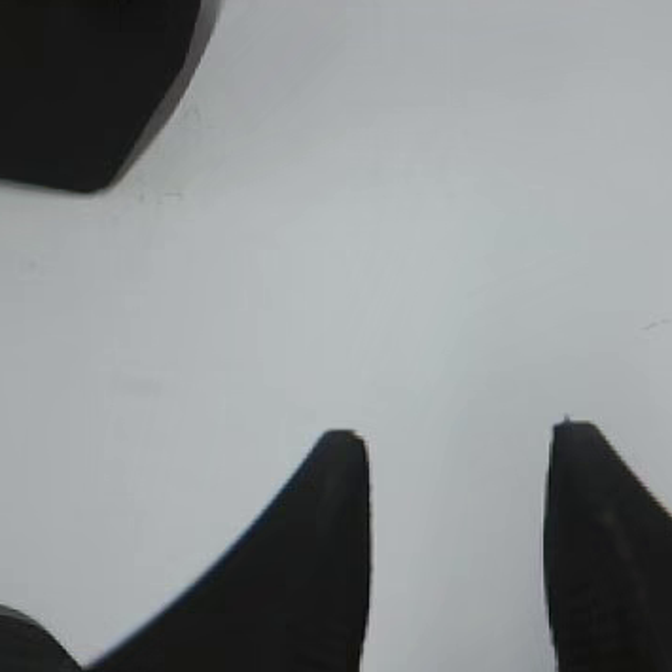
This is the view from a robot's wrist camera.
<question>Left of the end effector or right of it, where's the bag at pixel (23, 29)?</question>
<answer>left</answer>
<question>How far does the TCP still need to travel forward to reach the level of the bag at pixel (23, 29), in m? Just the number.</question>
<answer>0.287</answer>
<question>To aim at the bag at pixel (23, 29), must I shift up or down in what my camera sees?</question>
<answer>up</answer>
